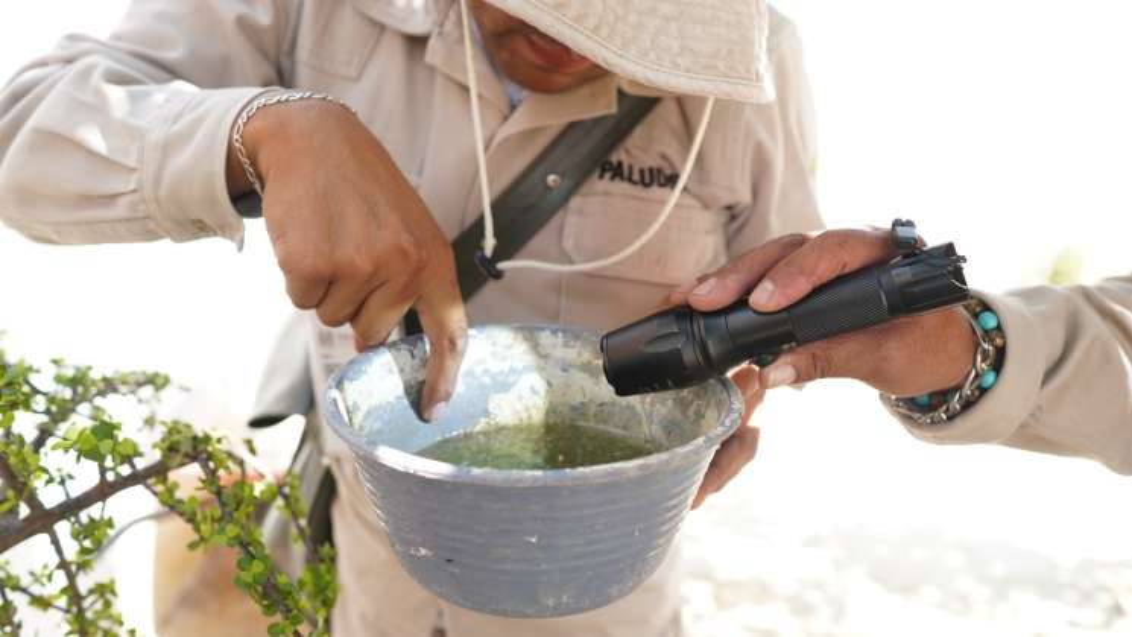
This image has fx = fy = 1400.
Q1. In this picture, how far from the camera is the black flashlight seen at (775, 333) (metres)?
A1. It's 0.586 m away.

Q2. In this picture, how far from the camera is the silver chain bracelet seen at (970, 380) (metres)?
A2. It's 0.656 m away.

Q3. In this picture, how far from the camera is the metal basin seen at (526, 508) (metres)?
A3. It's 0.529 m away.

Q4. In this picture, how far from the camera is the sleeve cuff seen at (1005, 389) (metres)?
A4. It's 0.656 m away.

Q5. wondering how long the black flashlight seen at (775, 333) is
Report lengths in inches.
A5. Approximately 6.1 in.

